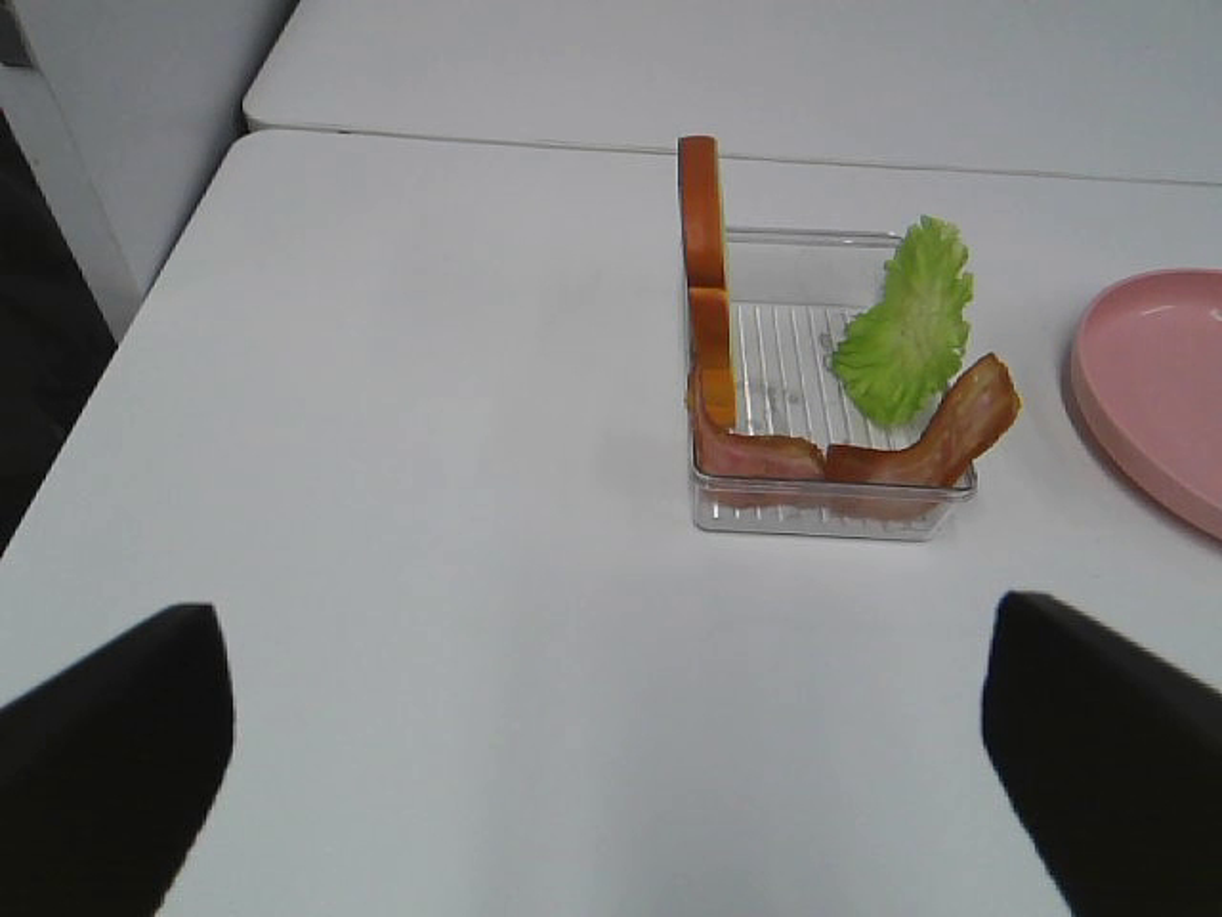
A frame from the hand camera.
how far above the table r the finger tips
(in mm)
278 mm
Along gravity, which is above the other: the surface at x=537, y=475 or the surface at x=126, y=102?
the surface at x=126, y=102
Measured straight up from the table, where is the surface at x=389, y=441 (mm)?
0 mm
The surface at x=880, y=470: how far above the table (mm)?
20 mm
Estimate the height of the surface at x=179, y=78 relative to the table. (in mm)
65 mm
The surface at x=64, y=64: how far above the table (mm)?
134 mm
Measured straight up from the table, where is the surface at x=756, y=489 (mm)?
33 mm
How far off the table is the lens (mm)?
389 mm
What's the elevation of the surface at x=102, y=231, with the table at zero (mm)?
42 mm
